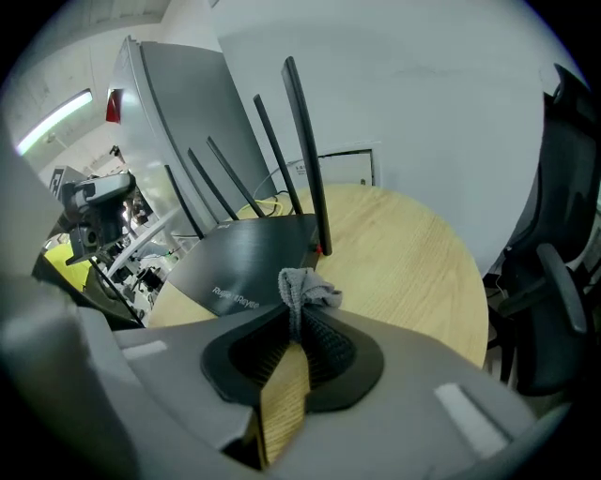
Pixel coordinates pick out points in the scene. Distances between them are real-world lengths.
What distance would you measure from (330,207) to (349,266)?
16.3 cm

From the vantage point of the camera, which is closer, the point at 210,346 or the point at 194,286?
the point at 210,346

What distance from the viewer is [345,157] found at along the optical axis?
0.348m

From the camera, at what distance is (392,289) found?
0.129 m

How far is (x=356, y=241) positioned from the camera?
0.644ft

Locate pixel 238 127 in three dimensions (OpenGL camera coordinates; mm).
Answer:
(-291, 511, -532)

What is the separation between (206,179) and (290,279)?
0.921 ft

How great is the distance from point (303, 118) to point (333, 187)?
30.9 cm

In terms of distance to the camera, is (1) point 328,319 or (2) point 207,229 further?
(2) point 207,229

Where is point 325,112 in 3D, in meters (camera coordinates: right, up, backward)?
(0.066, 0.330, -0.301)

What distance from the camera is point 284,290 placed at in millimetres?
104

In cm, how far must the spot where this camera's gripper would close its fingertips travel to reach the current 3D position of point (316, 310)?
2.3

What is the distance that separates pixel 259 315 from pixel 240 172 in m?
0.651

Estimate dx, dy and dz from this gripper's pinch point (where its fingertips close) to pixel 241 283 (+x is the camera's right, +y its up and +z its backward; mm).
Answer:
(-54, 5, -31)

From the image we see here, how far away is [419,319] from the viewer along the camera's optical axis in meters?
0.096

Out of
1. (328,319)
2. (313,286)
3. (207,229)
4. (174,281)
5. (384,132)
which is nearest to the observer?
(328,319)

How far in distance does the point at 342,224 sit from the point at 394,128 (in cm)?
27.6

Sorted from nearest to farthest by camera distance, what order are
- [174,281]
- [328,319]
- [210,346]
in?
[210,346] < [328,319] < [174,281]

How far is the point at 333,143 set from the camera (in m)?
0.352

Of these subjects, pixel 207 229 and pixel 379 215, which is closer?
pixel 379 215

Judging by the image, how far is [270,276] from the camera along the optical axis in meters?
0.135

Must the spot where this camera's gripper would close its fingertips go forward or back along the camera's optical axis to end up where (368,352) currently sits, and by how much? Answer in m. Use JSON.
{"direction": "back", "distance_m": 0.060}

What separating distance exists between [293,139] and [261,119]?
29.6cm

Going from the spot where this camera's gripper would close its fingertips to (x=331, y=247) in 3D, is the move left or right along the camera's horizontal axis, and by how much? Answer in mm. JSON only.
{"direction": "right", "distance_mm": 43}

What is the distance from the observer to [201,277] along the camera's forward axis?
0.165 meters

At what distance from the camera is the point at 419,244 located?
0.156m

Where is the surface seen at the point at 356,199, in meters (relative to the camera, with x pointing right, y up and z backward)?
(0.122, 0.083, -0.292)
